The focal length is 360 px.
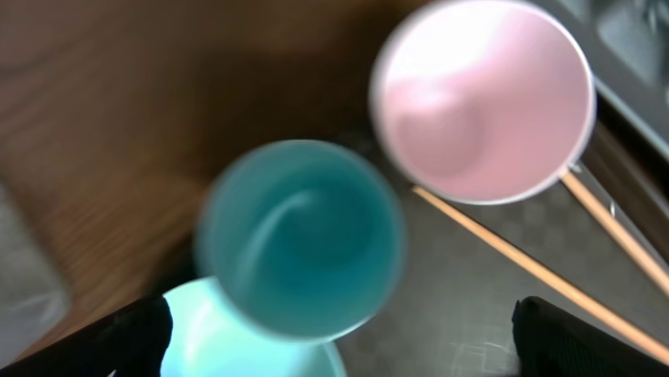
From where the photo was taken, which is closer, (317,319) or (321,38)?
(317,319)

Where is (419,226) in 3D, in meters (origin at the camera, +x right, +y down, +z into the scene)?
(0.050, 0.022, 0.210)

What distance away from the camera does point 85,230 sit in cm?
23.9

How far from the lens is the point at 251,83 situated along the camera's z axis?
224 millimetres

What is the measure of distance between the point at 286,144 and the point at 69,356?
90mm

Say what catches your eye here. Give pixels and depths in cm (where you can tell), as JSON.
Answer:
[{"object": "pale pink cup", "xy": [483, 97]}, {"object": "light-blue cup", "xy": [301, 242]}, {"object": "small light-blue bowl", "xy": [254, 352], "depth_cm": 21.8}]

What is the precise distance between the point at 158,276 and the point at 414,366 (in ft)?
0.551

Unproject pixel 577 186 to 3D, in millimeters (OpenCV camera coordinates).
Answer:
(138, -1, 198)

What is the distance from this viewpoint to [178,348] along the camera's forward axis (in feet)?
0.687

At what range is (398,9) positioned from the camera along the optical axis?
0.212 meters

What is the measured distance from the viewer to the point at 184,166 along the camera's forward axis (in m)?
0.230

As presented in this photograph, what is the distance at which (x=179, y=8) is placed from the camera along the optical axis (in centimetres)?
23.1

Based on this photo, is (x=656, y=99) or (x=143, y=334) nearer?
(x=143, y=334)

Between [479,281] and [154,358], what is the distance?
17.3 centimetres

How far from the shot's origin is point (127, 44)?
0.235m

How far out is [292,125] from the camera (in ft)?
0.723

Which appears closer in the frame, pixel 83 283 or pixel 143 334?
pixel 143 334

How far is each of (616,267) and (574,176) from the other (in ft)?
0.185
